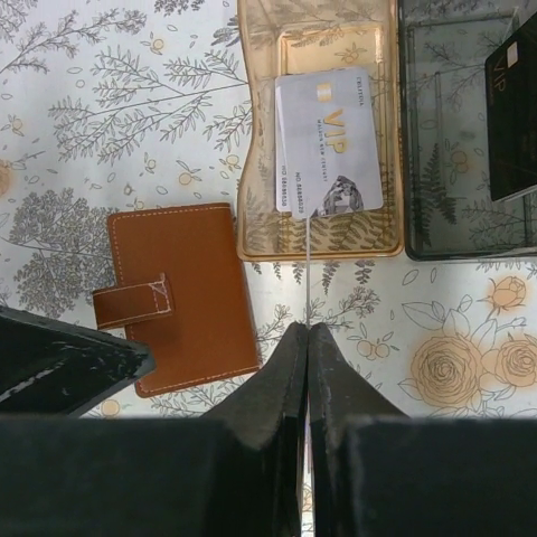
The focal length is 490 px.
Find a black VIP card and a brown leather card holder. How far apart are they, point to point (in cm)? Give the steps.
Black VIP card: at (518, 90), depth ≈ 25.2 cm
Brown leather card holder: at (176, 301), depth ≈ 27.3 cm
Difference in the image plane ≈ 21.6 cm
Depth difference = 27.3 − 25.2 = 2.1 cm
Straight-line distance = √(difference in the image plane² + depth difference²) = √(21.6² + 2.1²) = 21.7 cm
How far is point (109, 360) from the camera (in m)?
0.219
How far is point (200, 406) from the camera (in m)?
0.303
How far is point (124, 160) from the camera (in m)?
0.324
